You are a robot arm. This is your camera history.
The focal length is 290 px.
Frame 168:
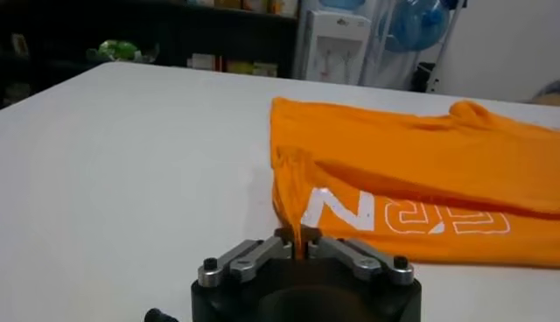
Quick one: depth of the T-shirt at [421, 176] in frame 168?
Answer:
32.1 centimeters.
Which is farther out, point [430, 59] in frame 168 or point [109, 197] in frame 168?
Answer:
Point [430, 59] in frame 168.
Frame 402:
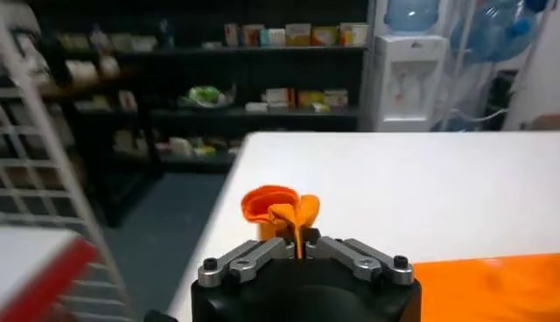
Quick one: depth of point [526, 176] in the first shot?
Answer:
34.9 centimeters.
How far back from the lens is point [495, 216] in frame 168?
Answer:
27.1 centimeters.
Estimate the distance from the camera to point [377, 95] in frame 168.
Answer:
57.9 centimeters.
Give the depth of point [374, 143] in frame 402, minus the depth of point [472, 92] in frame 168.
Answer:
-138.3 centimeters.
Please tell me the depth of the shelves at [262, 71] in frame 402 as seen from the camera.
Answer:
190.8 centimeters.
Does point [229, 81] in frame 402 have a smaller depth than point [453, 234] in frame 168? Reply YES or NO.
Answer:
NO.
